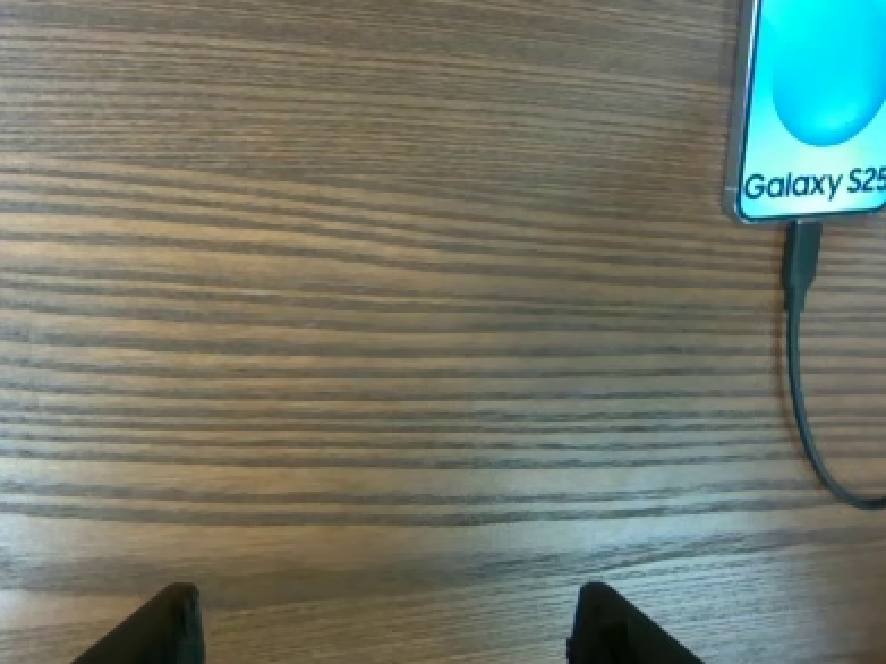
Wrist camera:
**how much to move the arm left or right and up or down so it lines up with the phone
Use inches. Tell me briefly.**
About 5.9 inches to the right and 2.5 inches up.

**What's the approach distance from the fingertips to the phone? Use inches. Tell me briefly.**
Still 7.9 inches.

